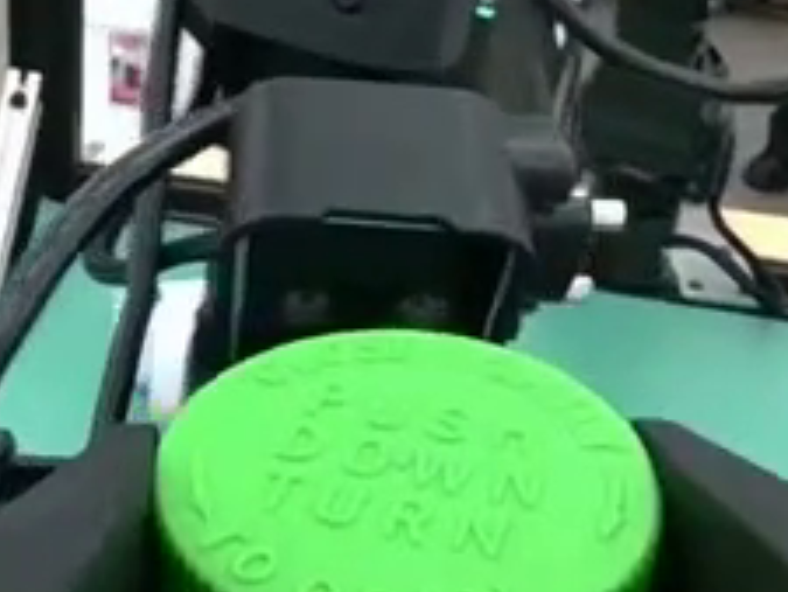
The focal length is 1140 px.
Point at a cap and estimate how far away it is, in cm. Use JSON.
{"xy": [408, 509], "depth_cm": 9.1}
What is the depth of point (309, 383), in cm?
10.5
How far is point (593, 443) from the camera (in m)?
0.10
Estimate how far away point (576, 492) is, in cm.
9.3
